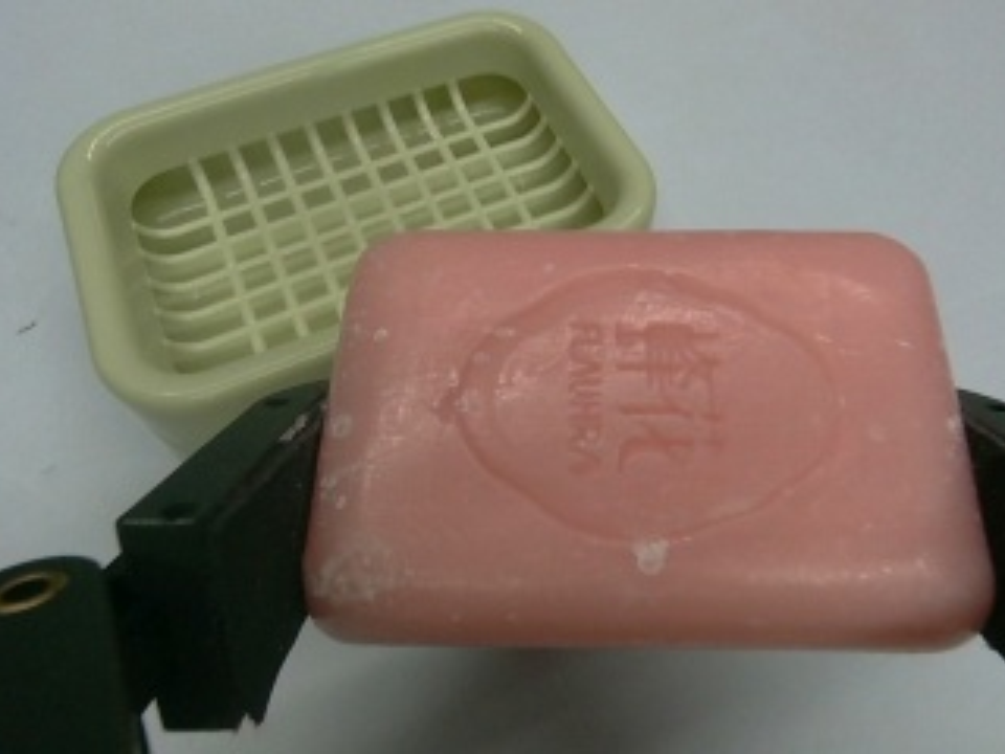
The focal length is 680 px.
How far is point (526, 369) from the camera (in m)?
0.078
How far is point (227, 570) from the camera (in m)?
0.063
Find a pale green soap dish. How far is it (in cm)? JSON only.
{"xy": [441, 127], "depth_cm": 18.3}
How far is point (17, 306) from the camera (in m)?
0.170
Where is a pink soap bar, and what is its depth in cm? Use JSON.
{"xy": [645, 450], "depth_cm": 7.3}
